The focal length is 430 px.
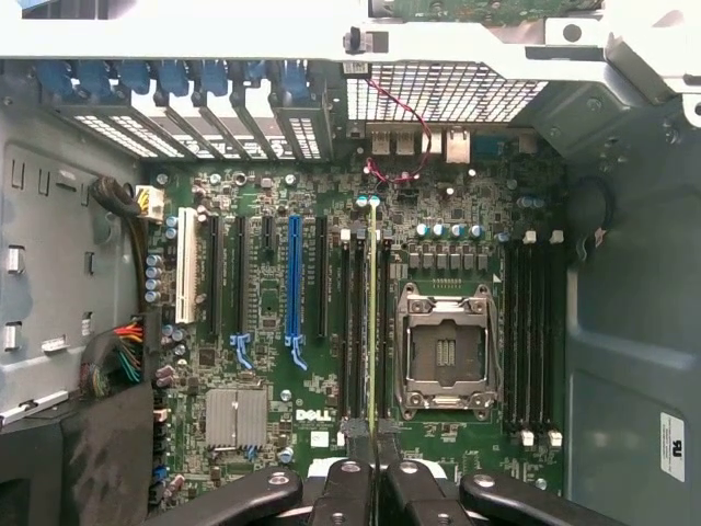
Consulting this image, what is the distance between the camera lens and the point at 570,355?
0.32m

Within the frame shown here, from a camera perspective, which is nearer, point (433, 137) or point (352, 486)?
point (352, 486)

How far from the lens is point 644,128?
221mm

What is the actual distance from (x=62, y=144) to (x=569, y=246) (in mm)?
347

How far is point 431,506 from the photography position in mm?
80

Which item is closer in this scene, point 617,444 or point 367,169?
point 617,444

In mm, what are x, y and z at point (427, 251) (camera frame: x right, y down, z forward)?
(60, -13, 331)

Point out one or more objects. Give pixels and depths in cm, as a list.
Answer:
- empty processor socket [447,352]: 32.7 cm

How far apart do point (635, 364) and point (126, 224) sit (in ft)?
1.15

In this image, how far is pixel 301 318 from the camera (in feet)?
1.08

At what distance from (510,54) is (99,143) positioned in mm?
255

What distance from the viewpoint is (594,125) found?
0.24 meters

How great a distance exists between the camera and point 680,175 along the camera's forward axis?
0.706ft

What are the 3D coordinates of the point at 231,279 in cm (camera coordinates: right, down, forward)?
(-9.1, 0.9, 33.2)

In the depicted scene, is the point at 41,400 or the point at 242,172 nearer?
the point at 41,400

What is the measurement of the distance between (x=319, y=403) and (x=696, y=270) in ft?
0.82

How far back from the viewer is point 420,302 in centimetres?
32.4

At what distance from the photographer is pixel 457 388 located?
12.76 inches
